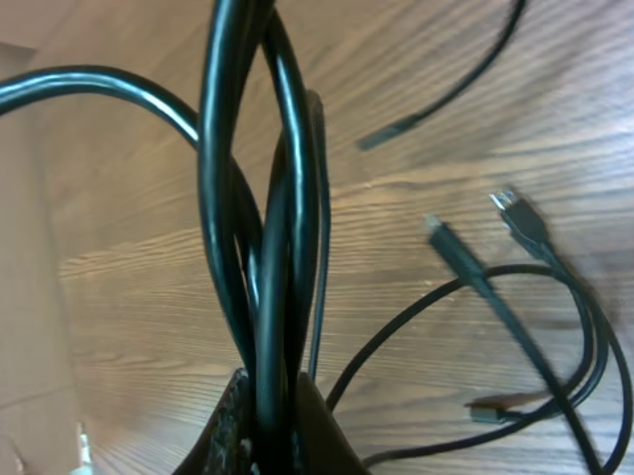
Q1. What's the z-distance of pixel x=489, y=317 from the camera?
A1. Roughly 0.302 m from the viewpoint.

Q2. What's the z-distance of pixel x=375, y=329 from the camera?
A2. Roughly 0.358 m from the viewpoint.

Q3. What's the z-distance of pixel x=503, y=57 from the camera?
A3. Roughly 0.280 m from the viewpoint.

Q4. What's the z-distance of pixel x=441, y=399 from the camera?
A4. Roughly 0.329 m from the viewpoint.

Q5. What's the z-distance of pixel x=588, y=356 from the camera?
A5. Roughly 0.270 m from the viewpoint.

